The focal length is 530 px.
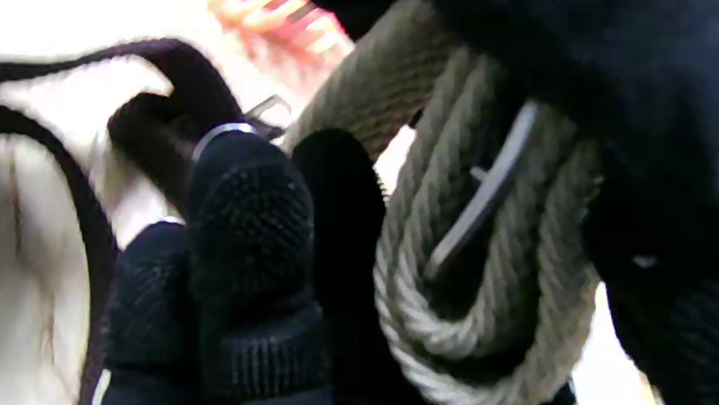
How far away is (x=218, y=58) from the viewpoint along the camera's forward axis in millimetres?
334

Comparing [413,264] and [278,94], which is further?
[278,94]

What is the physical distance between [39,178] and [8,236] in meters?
0.028

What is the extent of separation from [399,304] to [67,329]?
163 millimetres

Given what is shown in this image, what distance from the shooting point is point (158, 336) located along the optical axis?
9.1cm

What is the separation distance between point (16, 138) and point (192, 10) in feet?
0.508

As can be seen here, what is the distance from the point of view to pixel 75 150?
9.15 inches

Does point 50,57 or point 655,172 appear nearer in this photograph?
point 655,172

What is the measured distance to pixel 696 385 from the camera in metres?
0.058

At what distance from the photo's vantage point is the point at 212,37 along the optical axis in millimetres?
339

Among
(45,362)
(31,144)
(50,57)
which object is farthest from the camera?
(50,57)

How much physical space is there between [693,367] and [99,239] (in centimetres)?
22.0

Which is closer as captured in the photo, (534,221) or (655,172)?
(655,172)

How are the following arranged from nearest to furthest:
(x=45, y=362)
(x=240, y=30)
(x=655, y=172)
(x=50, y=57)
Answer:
(x=655, y=172), (x=45, y=362), (x=50, y=57), (x=240, y=30)

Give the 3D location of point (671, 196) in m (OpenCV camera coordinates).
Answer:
(0.036, -0.001, 0.060)

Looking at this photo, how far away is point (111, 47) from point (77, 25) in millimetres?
17

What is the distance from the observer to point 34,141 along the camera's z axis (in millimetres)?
218

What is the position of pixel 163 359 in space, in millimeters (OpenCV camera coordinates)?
(-34, 27, 90)

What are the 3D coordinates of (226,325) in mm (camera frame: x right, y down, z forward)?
(-20, 19, 80)

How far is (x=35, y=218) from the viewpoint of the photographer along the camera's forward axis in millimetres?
208

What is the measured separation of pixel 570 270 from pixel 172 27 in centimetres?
29.3

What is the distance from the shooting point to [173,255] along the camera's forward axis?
9.4 cm

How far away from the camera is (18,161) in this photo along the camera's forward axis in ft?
0.692
